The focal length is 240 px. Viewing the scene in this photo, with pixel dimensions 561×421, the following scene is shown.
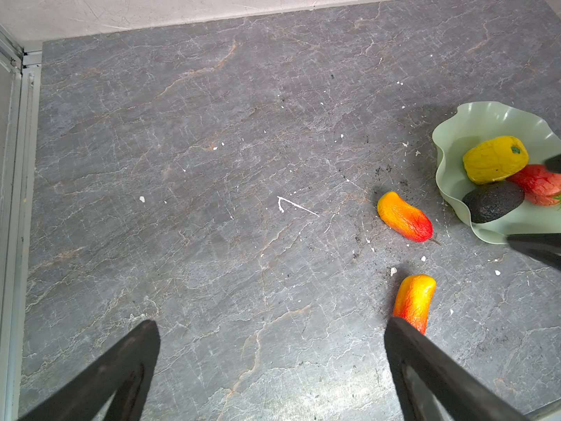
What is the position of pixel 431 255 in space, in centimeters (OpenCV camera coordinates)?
(22.4, 6.2, 36.2)

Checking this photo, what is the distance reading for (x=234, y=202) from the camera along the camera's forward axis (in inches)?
14.01

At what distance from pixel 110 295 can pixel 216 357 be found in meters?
0.158

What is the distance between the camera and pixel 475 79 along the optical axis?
1.562 ft

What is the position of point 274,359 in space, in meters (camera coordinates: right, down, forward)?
(-0.008, 0.176, 0.304)

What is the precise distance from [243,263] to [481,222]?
1.189 ft

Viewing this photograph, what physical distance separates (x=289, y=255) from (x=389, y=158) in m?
0.232

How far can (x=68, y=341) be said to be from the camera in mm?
288

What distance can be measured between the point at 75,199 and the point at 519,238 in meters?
0.540

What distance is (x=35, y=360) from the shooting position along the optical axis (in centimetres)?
28.0

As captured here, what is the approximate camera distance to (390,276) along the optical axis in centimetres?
34.7

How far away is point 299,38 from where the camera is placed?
0.464 m

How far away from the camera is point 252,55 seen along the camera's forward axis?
44.1 cm

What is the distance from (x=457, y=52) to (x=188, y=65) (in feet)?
1.790

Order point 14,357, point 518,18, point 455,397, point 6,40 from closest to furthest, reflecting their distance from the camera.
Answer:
point 455,397
point 14,357
point 6,40
point 518,18

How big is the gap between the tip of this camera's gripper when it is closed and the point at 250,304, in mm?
237

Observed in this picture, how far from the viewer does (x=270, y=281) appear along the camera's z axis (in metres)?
0.329

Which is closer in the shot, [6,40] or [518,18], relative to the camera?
[6,40]

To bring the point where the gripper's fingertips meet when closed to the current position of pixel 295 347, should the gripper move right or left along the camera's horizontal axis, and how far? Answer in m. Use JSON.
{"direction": "right", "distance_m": 0.022}

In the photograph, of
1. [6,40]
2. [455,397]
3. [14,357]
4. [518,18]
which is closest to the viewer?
[455,397]

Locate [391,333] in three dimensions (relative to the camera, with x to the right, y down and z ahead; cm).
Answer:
(4.3, 4.4, 9.4)

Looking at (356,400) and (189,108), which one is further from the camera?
(189,108)

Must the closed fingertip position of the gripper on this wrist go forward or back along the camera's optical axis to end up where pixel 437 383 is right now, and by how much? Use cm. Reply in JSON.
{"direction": "back", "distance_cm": 2.6}

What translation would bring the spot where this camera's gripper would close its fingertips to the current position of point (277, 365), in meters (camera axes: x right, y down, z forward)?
(-0.001, 0.134, 0.207)

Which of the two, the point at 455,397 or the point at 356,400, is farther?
the point at 356,400

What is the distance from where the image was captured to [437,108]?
17.49 inches

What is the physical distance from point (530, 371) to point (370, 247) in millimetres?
247
